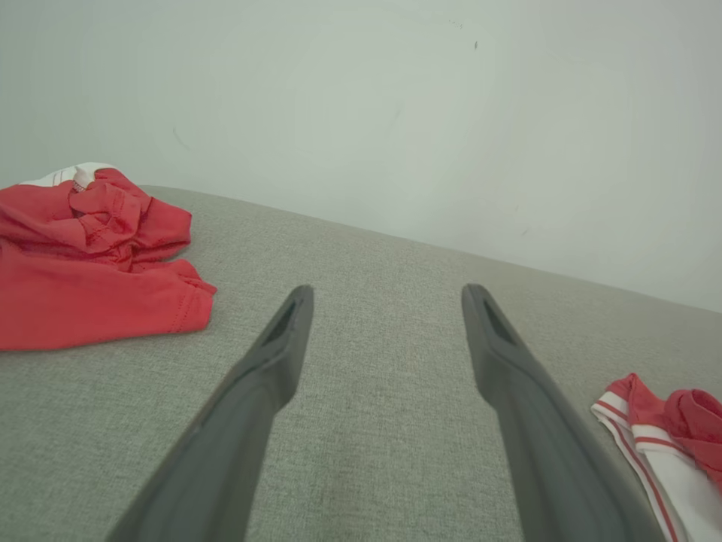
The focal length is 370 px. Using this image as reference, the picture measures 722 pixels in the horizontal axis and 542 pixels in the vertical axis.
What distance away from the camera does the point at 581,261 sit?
2.119 feet

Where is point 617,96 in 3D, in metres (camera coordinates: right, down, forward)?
(0.389, -0.266, 0.525)

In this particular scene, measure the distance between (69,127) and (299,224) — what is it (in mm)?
452

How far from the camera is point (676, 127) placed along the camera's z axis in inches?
21.14

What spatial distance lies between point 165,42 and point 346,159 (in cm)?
30.0

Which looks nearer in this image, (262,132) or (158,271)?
(158,271)

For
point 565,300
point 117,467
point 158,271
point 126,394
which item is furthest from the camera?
point 565,300

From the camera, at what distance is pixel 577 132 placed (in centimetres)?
55.0

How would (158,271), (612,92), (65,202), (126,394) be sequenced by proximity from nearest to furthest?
(126,394) → (158,271) → (65,202) → (612,92)

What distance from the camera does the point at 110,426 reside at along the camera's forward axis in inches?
7.42

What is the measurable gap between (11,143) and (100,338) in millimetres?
609

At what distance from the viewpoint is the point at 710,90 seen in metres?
0.511

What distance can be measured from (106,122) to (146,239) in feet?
1.392

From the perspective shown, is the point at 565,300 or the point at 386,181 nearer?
the point at 565,300

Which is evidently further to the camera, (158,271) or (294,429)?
(158,271)

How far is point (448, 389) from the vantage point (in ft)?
0.800

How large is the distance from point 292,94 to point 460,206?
31.8 centimetres

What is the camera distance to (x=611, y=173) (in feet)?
1.883

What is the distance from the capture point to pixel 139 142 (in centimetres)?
59.3

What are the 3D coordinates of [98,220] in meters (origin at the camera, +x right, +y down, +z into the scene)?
(-0.196, -0.037, 0.277)

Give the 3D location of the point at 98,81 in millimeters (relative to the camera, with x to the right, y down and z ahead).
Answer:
(-392, -283, 556)

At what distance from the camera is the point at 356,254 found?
389mm

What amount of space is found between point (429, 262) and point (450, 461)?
24.5 centimetres
